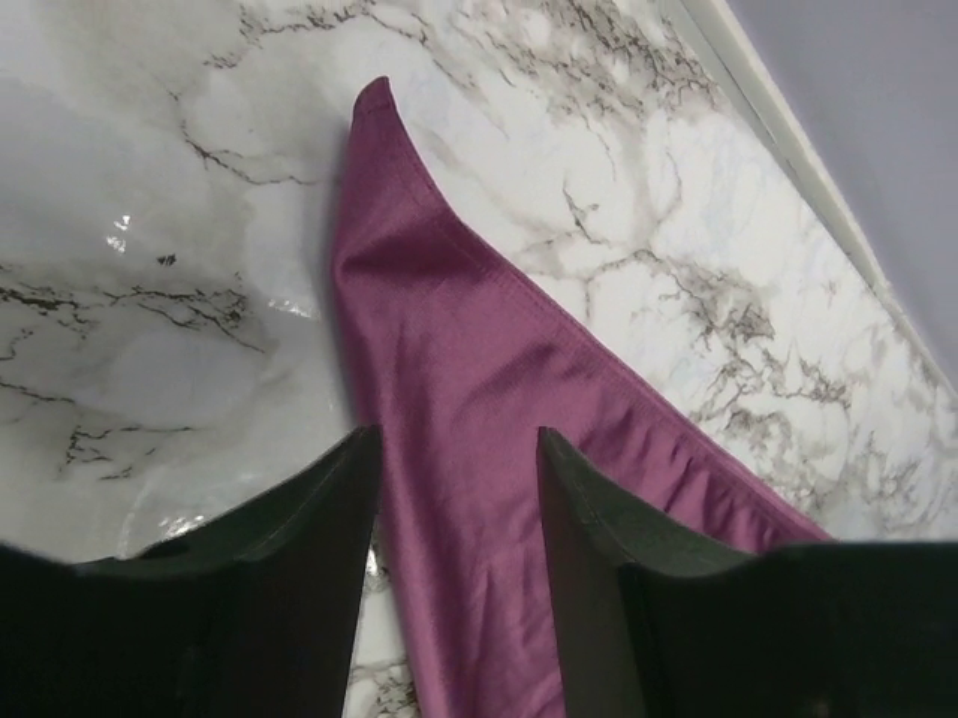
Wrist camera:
**Question:** Measure the gap from the fingertips to the cloth at (464,359). Use cm.
**Answer:** 5.8

